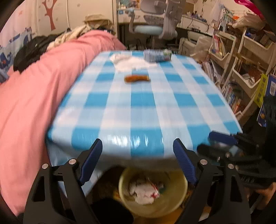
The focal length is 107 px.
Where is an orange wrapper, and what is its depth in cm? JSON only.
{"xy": [137, 78], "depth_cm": 29.8}
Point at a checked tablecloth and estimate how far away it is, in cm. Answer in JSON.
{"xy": [141, 120], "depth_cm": 20.8}
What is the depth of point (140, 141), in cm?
17.7
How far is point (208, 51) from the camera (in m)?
0.770
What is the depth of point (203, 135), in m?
0.181
